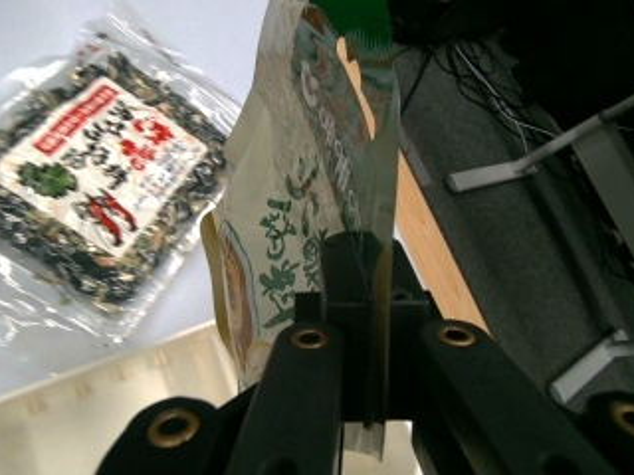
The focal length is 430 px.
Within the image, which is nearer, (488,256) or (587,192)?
(488,256)

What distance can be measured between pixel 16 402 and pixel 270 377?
27.6 cm

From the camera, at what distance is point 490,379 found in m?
0.061

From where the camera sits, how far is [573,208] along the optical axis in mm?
1826

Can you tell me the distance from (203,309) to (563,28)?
199.9 centimetres

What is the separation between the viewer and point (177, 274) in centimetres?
32.5

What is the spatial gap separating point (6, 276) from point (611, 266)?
6.937 ft

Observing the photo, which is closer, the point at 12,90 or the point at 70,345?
the point at 70,345

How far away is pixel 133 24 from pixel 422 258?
0.361m

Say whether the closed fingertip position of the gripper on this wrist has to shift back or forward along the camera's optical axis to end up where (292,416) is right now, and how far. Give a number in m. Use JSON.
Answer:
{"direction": "back", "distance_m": 0.057}

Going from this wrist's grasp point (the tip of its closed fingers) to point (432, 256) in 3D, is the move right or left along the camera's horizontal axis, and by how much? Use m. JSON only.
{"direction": "right", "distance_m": 0.118}

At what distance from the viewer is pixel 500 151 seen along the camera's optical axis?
1.724 meters

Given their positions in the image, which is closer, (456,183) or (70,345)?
(70,345)

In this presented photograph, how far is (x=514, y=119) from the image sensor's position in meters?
1.819

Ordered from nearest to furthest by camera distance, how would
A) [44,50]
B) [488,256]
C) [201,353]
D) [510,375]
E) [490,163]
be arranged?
[510,375], [201,353], [44,50], [488,256], [490,163]

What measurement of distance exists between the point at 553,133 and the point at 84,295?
2.041 meters

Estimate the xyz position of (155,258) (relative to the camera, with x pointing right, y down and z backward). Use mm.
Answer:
(-118, 15, -317)

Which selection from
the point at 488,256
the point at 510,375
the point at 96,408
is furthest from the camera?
the point at 488,256

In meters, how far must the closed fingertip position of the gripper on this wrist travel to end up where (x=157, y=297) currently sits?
0.239

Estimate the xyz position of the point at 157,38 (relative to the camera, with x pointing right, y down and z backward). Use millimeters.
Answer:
(-147, -183, -395)

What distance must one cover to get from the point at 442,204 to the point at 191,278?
1.265m

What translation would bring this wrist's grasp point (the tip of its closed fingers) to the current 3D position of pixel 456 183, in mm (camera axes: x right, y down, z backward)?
(476, -196, -1383)

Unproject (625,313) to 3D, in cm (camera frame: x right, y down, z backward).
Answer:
(126.3, 31.3, -174.3)

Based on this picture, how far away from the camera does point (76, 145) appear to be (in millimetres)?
314

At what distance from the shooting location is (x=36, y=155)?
0.981ft

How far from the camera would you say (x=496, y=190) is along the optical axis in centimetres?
162.8

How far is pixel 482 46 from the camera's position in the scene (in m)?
1.932
